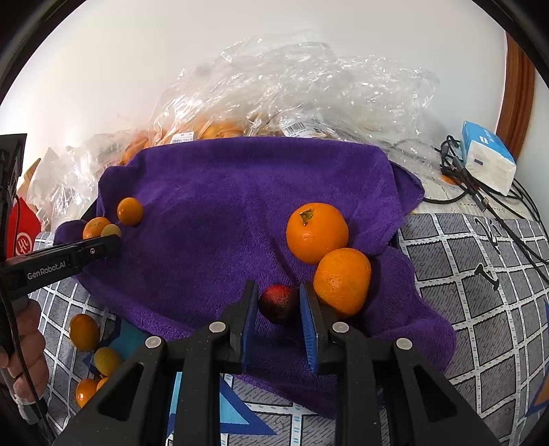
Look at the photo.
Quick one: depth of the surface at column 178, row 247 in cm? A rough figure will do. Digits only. 17
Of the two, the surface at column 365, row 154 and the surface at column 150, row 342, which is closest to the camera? surface at column 150, row 342
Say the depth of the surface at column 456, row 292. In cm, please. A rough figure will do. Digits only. 11
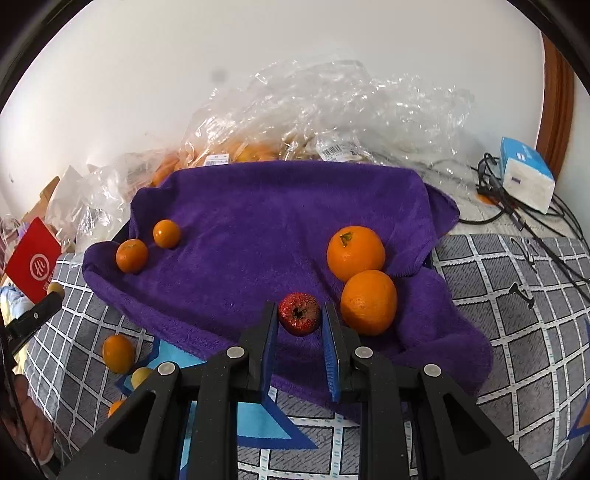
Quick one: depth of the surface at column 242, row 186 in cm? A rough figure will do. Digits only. 27
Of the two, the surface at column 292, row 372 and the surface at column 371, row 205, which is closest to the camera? surface at column 292, row 372
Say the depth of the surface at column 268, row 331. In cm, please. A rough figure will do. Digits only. 9
